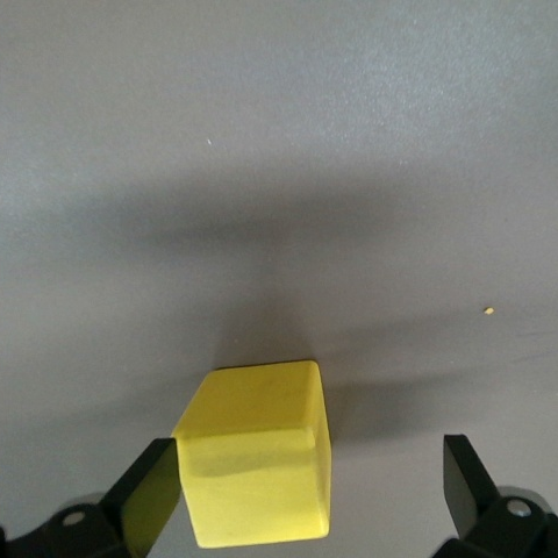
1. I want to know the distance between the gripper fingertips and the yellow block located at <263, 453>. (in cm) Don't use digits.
two centimetres
